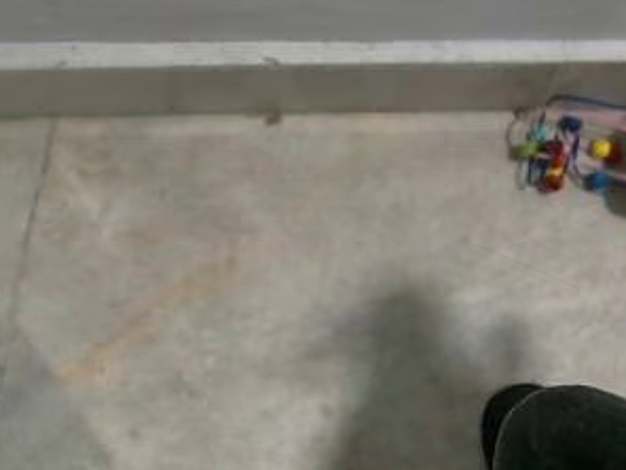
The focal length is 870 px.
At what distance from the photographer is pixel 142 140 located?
0.696 meters

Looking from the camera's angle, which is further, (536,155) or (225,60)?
(536,155)

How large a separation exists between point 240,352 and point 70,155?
0.210 metres

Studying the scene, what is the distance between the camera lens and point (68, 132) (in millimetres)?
689

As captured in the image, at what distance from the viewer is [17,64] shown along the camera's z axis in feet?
2.006

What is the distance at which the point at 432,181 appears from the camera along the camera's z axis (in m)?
0.721

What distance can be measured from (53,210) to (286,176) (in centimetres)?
18.9

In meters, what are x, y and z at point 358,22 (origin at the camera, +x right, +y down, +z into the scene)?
(0.029, -0.143, 0.616)

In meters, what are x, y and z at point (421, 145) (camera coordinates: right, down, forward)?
(0.086, -0.071, 0.727)

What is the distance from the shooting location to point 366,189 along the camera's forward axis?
712mm

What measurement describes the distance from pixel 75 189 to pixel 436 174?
291 millimetres

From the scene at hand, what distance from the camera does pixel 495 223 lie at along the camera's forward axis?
0.719m

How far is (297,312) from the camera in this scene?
26.67 inches

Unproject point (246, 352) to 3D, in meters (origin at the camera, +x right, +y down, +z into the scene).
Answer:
(-0.051, 0.091, 0.663)

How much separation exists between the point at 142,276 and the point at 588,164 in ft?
1.207

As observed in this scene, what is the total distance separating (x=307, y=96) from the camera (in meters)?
0.692

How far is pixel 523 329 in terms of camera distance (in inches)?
27.54

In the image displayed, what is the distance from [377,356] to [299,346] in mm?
61

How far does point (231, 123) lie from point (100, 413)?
10.09 inches
